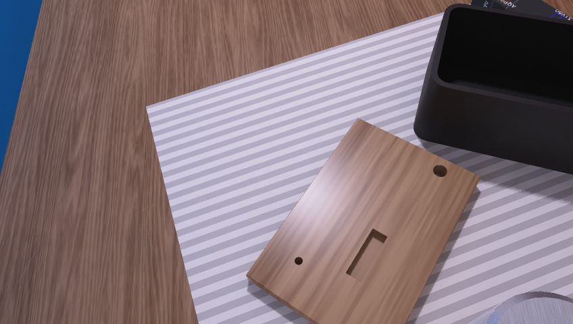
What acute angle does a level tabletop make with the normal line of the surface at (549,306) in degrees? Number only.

90

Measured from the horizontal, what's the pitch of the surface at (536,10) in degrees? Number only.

0

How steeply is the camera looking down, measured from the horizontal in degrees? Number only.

59

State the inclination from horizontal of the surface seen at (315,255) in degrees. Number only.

0

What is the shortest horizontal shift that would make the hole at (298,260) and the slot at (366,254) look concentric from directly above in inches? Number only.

2

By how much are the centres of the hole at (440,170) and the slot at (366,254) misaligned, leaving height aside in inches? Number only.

4

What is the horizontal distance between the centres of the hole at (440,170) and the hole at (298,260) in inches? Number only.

6

